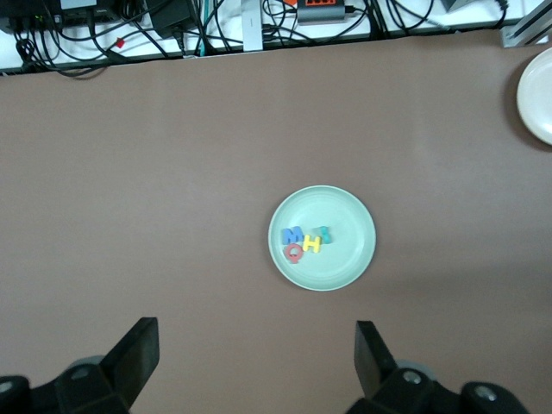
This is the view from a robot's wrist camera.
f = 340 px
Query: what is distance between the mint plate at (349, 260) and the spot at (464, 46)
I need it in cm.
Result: 48.5 centimetres
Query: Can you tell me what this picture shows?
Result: A view down onto a brown surface with a round plate holding a few colourful letters, black gripper parts at the bottom, part of a white round item at the right, and a tangle of cables along the top.
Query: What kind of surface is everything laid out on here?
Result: A plain, smooth brown surface
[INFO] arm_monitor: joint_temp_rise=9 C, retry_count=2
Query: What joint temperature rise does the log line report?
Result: The log line reports a joint temperature rise of 9 C.
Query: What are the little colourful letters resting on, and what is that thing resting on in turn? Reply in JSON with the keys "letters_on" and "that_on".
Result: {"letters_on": "mint green plate", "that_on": "brown surface"}
